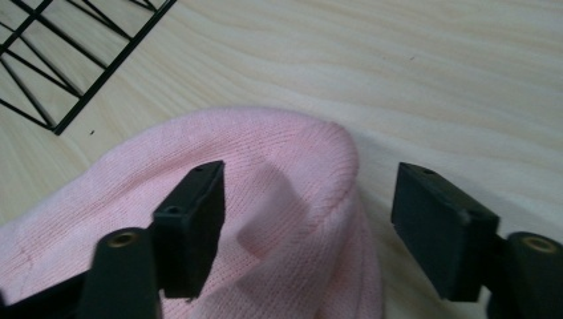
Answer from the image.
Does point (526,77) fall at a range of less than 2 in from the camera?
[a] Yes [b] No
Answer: b
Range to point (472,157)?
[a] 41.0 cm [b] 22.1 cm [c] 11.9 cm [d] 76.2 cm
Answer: c
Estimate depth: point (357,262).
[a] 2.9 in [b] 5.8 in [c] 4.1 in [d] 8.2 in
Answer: c
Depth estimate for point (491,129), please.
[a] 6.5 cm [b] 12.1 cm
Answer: b
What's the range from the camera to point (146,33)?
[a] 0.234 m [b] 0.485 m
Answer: a
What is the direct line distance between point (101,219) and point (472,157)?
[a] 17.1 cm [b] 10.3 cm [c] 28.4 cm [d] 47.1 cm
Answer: a
